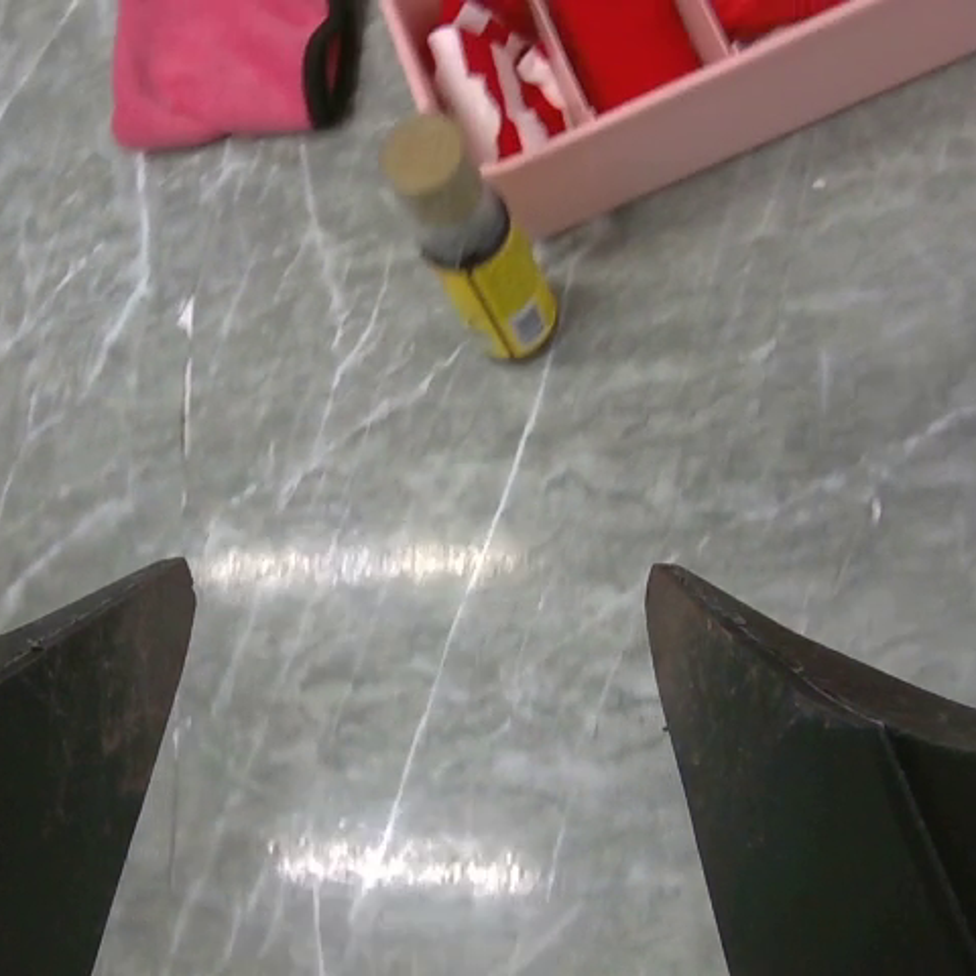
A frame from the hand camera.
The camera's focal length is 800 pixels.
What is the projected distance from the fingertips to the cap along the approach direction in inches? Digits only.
6.2

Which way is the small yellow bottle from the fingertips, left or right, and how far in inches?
right by 0.7

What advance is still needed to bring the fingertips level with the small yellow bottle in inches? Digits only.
6.8

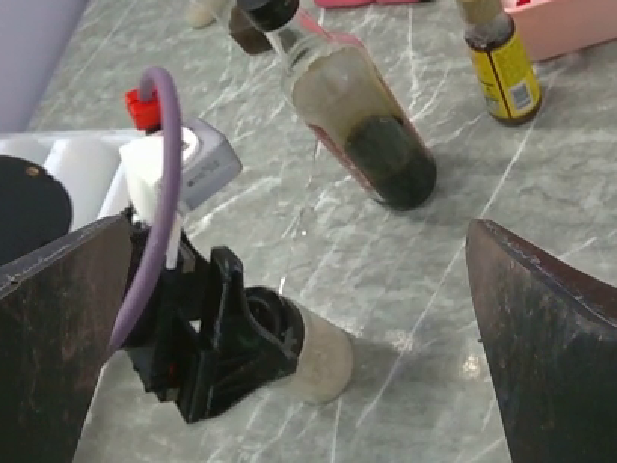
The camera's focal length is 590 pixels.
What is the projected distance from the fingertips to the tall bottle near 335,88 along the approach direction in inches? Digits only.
7.9

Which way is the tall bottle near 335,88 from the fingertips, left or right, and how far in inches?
right by 0.7

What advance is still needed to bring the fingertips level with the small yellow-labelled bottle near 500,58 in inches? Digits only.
10.0

